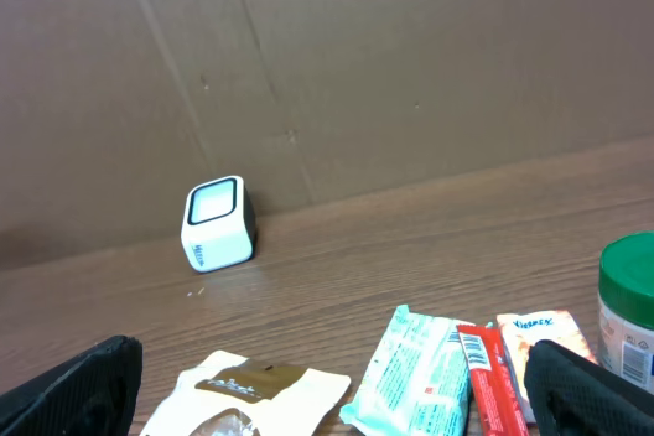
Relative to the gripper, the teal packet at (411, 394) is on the right.
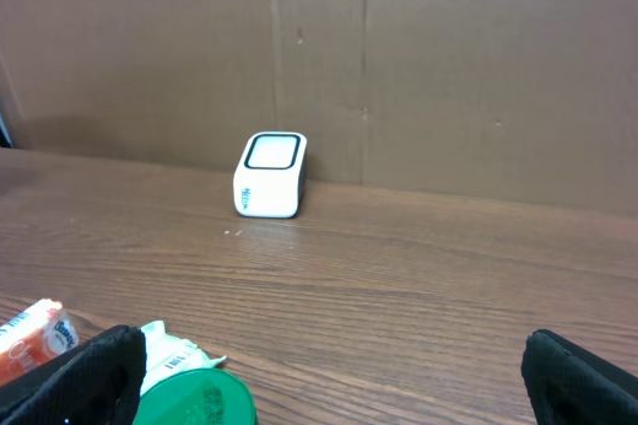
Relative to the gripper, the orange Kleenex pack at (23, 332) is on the left.
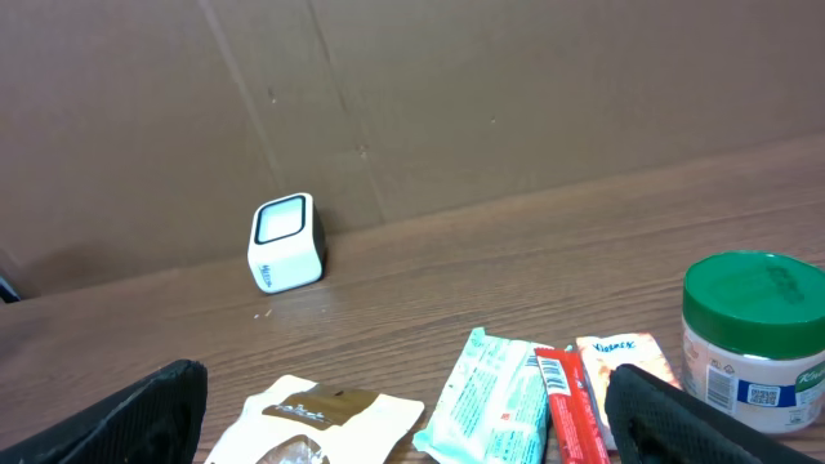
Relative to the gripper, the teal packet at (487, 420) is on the right.
